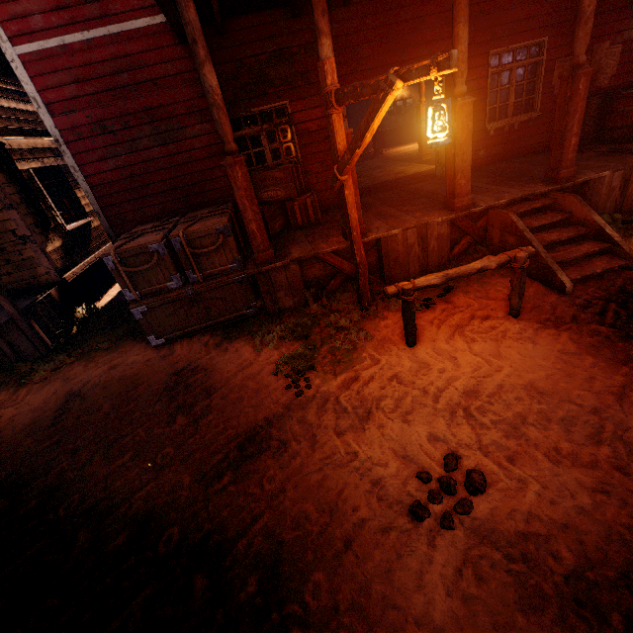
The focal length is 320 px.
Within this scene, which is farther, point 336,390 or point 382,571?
point 336,390

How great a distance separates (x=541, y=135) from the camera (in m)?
8.12

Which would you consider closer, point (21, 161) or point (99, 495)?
point (99, 495)

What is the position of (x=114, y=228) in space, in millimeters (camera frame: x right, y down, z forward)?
(-4636, -2006, 7254)

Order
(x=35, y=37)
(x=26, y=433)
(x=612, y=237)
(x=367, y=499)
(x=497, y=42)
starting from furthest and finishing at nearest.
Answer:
(x=497, y=42)
(x=35, y=37)
(x=612, y=237)
(x=26, y=433)
(x=367, y=499)

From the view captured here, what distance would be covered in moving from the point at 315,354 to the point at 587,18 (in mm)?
6389

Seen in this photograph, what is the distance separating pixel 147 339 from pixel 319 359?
370cm

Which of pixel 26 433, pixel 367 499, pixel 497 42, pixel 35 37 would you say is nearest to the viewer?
pixel 367 499

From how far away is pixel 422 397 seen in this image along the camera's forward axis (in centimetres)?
353

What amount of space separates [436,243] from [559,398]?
335 cm

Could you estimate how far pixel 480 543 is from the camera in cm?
230

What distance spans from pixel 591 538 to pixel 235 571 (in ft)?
8.52

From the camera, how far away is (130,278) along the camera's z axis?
5309 mm

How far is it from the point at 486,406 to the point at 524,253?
6.56 ft

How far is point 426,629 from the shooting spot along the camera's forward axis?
1986mm

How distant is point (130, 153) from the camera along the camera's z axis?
6652mm

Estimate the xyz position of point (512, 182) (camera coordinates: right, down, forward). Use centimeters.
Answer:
(395, -270, 637)

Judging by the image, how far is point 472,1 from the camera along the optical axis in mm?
6531

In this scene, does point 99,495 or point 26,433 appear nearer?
point 99,495

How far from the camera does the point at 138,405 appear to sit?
4.49m

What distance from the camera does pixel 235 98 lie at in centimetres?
654

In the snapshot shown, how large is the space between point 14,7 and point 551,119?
37.2 feet

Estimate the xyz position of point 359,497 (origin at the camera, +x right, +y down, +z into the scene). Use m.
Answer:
(0.37, 1.57, 2.74)
